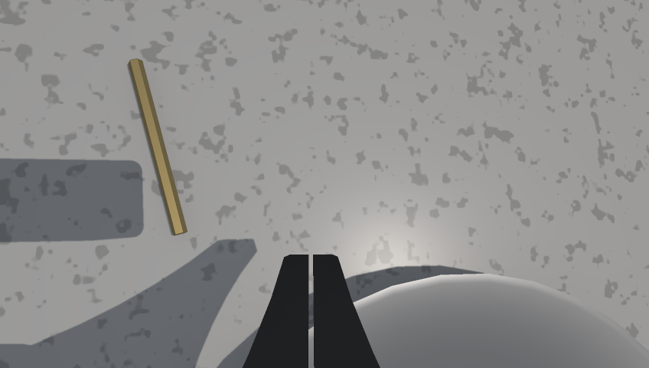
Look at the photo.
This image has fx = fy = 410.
The driver bit is located 2.8 inches from the end effector's fingertips.
Point (21, 150) is located 4.2 inches from the end effector's fingertips.
Point (39, 258) is located 3.7 inches from the end effector's fingertips.
Point (76, 326) is located 3.4 inches from the end effector's fingertips.
